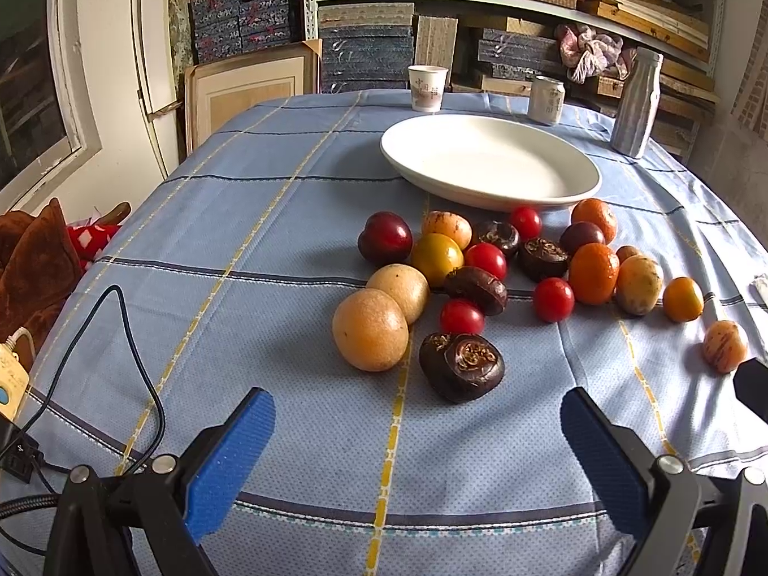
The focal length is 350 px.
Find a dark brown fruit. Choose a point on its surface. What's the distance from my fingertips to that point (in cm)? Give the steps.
Where the fingertips would meet: pixel (415, 385), depth ≈ 13.1 cm
Dark brown fruit: pixel (464, 367), depth ≈ 17.9 cm
Ahead = object depth − fingertip depth = 17.9 − 13.1 = 4.8 cm
Right of the fingertips ≈ 2.5 cm
Down from the fingertips ≈ 0.3 cm
Distance = √(ahead² + right² + down²) = √(4.8² + 2.5² + 0.3²) = 5.4 cm
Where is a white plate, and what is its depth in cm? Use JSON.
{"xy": [485, 163], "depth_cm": 39.8}
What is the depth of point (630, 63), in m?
1.031
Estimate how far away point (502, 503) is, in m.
0.136
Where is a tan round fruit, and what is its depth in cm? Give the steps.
Position in the image: (369, 321)
Edges: (357, 291), (383, 370)
Size in the image = √((383 − 357)² + (370 − 291)²) = 83 px
Actual size ≈ 4.6 cm
Depth = focal length × actual size / size in the image = 350 × 4.6 / 83 = 19.4 cm
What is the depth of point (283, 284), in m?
0.252
